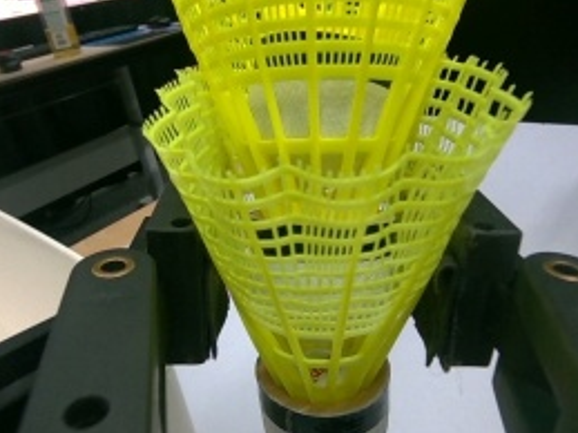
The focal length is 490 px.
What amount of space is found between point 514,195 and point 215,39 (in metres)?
0.427

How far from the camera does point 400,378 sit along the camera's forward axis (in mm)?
277

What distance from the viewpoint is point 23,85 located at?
1.051 m

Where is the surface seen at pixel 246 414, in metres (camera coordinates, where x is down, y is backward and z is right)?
(0.110, -0.270, -0.024)

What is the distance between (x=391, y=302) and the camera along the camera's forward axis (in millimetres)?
78

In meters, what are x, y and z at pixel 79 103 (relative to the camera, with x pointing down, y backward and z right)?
(-0.409, -1.724, -0.760)

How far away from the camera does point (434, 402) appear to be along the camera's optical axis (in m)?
0.259

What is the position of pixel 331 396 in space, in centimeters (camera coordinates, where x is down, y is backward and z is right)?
(3.2, -8.8, 0.8)

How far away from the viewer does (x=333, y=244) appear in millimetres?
70

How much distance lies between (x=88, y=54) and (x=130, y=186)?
44.48 inches

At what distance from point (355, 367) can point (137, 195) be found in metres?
2.229

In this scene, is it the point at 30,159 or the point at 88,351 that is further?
the point at 30,159

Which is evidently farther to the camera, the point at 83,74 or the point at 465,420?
the point at 83,74

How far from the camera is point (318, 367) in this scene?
3.30 inches

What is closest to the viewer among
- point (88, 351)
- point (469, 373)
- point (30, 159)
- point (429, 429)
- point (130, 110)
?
point (88, 351)

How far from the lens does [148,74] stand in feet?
6.332

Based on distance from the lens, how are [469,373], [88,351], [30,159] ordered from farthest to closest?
[30,159] → [469,373] → [88,351]

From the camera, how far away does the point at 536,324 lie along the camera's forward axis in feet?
0.239

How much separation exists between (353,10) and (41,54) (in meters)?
1.557

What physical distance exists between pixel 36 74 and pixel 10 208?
28.70 inches

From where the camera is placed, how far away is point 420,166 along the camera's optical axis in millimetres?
67

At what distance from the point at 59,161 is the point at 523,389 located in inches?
72.73

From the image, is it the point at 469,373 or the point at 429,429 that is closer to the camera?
the point at 429,429
